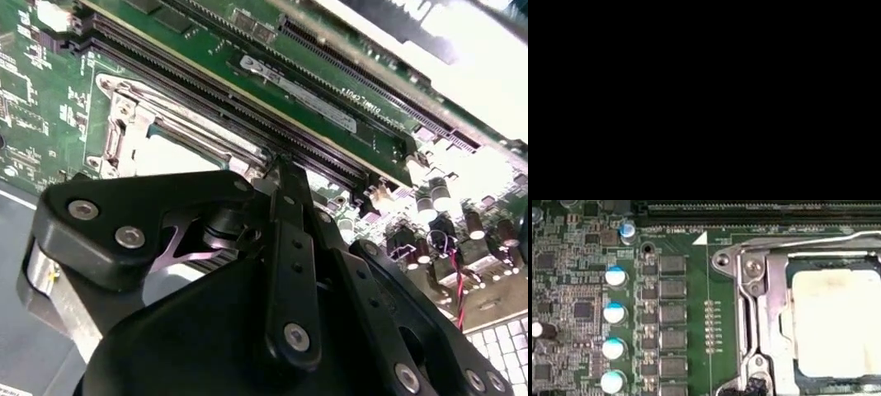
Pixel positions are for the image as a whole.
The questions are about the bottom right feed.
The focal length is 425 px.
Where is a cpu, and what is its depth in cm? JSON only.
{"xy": [842, 315], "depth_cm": 17.5}
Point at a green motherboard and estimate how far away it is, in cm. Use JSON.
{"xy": [564, 260], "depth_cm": 18.2}
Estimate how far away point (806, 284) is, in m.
0.18
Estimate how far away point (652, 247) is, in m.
0.19
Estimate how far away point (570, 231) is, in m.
0.19
